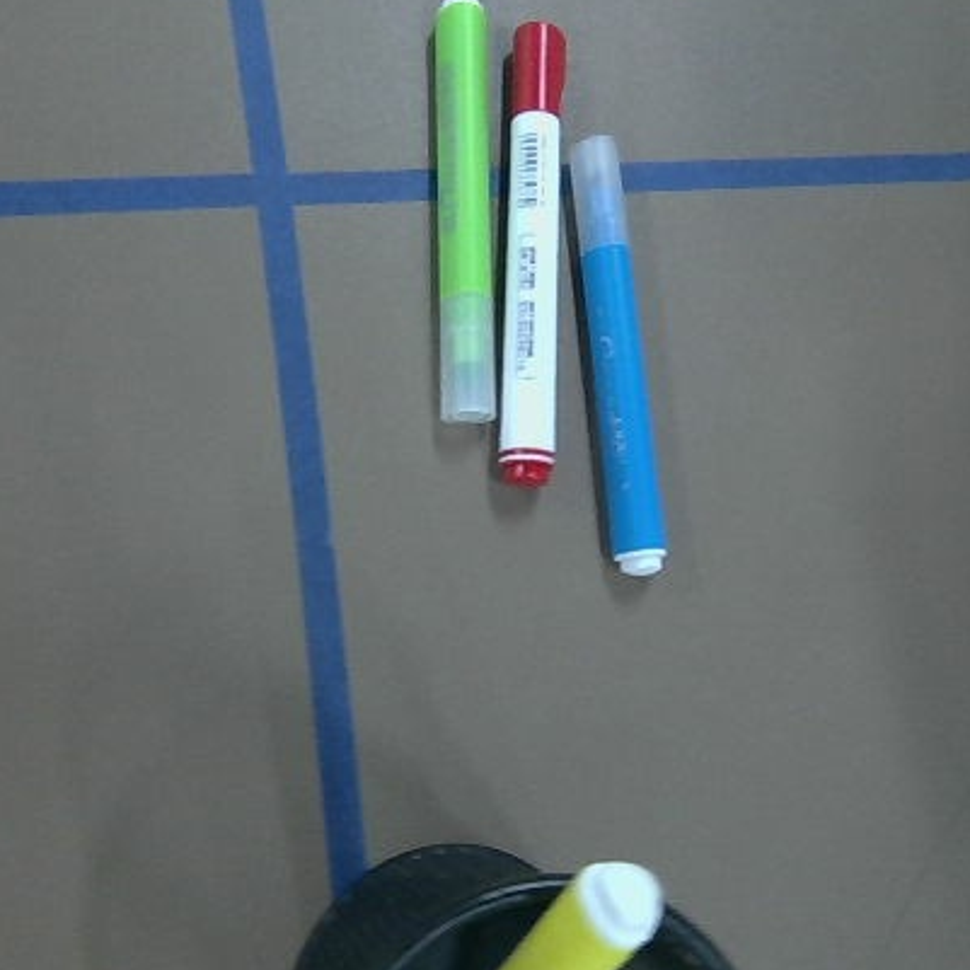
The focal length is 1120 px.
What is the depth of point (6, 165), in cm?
30.7
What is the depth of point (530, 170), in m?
0.33
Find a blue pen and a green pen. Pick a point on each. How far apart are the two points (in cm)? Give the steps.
Blue pen: pixel (622, 412), depth ≈ 32.6 cm
Green pen: pixel (465, 308), depth ≈ 32.1 cm
Offset across the image ≈ 5.4 cm
Depth offset = 32.6 - 32.1 = 0.5 cm
Straight-line distance = sqrt(offset across the image^2 + depth offset^2) = sqrt(5.4^2 + 0.5^2) = 5.4 cm
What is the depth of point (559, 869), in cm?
30.5
